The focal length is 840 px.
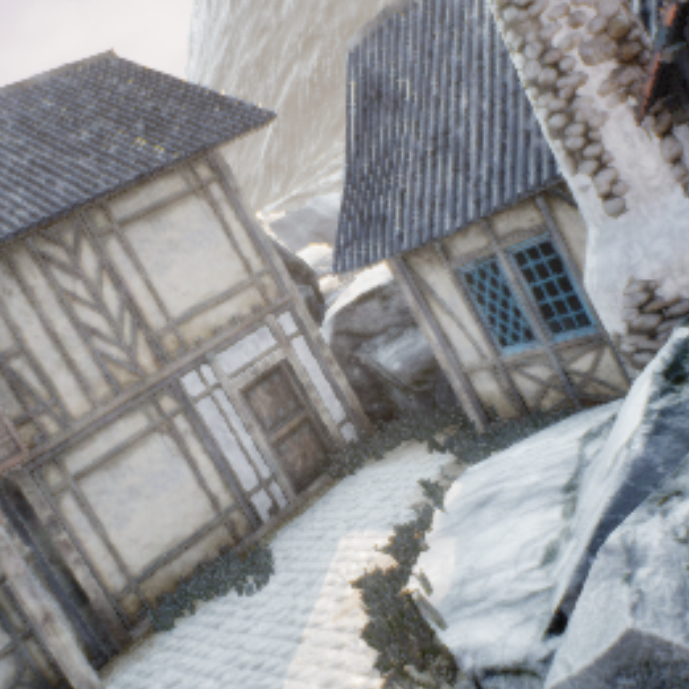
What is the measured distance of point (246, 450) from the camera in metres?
13.5

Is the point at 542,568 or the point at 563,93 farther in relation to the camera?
the point at 563,93

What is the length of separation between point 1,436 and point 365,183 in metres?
6.18

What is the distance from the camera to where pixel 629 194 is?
7905 mm

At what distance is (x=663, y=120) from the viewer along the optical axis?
25.5 feet

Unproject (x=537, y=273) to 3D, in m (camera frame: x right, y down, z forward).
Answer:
(2.30, -0.85, 10.60)

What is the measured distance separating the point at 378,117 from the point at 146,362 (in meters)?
5.03

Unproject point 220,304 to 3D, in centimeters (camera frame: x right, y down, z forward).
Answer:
(-210, -63, 1382)

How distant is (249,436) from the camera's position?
1364 centimetres

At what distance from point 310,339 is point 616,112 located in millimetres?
7836

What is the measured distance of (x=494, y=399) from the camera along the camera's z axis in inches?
475

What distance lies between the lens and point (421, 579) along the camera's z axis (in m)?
8.14

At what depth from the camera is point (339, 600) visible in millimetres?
9676

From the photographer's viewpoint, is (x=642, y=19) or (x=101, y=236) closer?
(x=642, y=19)

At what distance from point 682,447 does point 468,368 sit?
6130 millimetres

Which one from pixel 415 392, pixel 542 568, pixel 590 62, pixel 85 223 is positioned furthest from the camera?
pixel 415 392

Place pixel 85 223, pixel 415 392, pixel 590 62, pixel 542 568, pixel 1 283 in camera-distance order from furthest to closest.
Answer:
pixel 415 392 → pixel 85 223 → pixel 1 283 → pixel 590 62 → pixel 542 568

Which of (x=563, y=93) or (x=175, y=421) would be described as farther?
(x=175, y=421)

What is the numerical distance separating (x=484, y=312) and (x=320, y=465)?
14.7ft

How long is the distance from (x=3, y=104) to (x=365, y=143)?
689cm

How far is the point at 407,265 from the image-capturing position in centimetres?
1197

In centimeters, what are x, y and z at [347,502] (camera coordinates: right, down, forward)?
(-1, 243, 1282)

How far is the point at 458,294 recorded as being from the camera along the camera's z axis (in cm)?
1162
